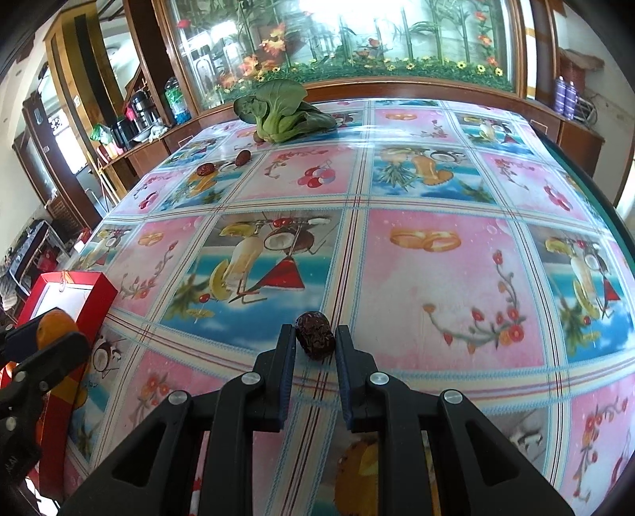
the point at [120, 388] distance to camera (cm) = 12
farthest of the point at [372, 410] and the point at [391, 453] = point at [372, 410]
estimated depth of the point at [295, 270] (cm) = 17
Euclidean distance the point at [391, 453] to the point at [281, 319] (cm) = 11
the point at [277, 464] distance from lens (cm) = 9
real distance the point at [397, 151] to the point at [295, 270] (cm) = 20
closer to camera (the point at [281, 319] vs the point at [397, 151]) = point at [281, 319]
